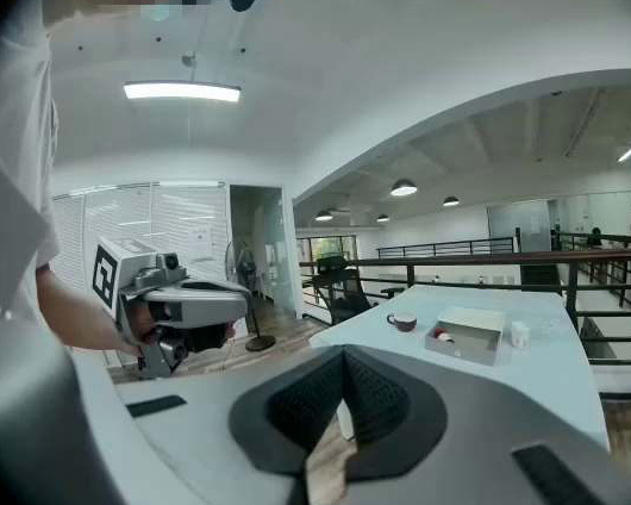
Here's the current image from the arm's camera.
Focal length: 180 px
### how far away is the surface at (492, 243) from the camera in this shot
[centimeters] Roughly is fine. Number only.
456

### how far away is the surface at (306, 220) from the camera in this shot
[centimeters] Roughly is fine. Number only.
600

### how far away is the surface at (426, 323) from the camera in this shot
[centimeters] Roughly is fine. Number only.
70

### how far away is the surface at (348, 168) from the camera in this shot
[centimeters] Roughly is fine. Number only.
215

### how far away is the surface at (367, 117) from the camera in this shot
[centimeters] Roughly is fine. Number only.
168

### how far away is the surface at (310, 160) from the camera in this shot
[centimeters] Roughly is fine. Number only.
271

